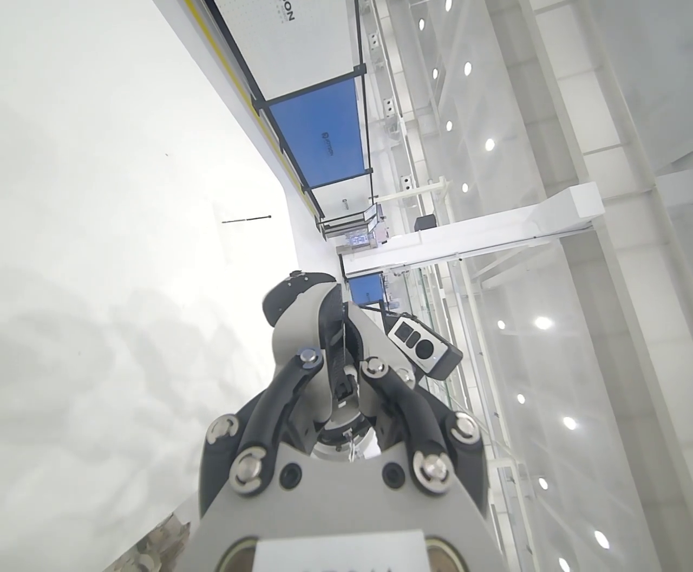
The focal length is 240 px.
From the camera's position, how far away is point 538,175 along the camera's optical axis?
10.012 feet

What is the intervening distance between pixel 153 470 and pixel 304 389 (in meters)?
0.211

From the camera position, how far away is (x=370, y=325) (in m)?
0.113

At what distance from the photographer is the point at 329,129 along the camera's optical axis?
2.031m

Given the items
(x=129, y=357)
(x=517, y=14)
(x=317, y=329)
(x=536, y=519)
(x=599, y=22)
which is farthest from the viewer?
(x=536, y=519)

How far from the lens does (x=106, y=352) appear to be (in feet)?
0.596

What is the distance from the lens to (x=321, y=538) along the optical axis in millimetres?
48

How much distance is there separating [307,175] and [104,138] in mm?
2520

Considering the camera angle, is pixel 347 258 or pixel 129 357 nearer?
pixel 129 357

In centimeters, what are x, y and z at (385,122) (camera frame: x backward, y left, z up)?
(-448.5, -84.3, 318.7)

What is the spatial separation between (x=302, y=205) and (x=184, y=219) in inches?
100.09

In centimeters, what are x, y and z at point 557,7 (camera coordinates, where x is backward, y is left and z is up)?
(-270.1, -242.6, 321.0)

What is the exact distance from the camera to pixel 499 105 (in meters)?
3.356

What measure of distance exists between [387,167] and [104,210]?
16.402 ft

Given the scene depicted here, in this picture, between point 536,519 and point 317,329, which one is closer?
point 317,329

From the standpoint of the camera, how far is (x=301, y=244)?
7.774ft

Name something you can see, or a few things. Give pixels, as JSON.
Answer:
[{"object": "thin black zip tie", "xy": [249, 219]}]

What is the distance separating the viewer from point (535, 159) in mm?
3141
